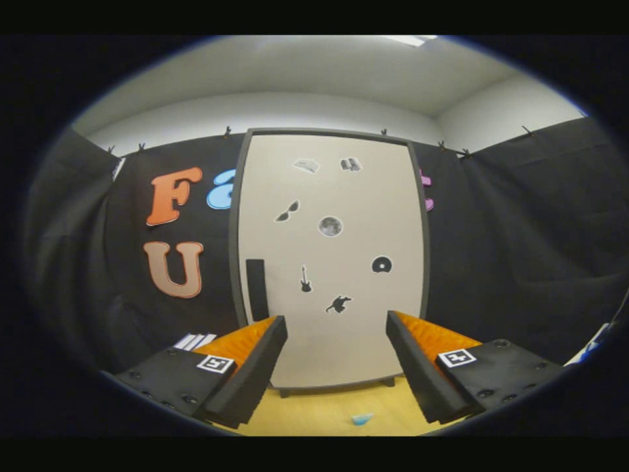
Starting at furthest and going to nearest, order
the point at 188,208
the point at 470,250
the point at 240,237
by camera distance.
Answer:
the point at 470,250 → the point at 188,208 → the point at 240,237

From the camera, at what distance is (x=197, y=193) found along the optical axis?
78.9 cm

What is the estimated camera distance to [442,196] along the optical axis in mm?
1005

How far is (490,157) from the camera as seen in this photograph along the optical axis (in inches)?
35.82

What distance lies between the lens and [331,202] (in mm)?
406

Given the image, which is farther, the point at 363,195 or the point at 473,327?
the point at 473,327

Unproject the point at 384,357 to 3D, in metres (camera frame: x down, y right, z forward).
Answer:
(0.332, 0.160, 0.414)

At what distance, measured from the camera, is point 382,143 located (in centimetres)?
43.7

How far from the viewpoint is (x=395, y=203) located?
0.423 metres

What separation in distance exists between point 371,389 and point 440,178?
1.206m

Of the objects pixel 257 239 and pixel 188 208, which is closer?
pixel 257 239

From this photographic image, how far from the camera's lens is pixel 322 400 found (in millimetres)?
461

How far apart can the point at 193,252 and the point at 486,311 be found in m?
1.526

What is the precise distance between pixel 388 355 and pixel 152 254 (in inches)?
37.78

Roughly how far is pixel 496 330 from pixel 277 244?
1293 mm

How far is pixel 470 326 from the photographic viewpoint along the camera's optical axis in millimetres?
920

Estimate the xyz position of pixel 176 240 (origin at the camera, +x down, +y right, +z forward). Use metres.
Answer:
(0.013, -0.568, 0.752)
